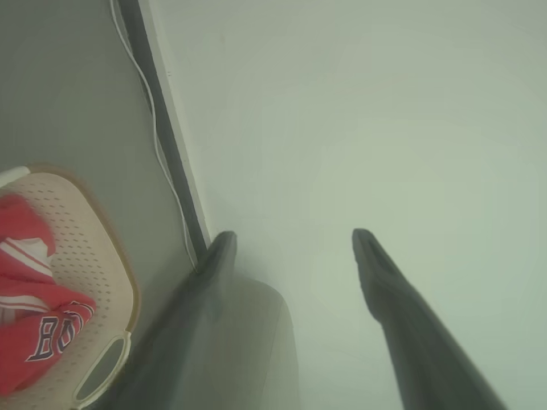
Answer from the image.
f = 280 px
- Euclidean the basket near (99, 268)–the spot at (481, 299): 93.8 centimetres
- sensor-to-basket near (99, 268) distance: 45.1 centimetres
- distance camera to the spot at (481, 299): 73.4 centimetres
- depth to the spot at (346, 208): 71.4 centimetres
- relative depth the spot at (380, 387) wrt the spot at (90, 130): 53.5 centimetres
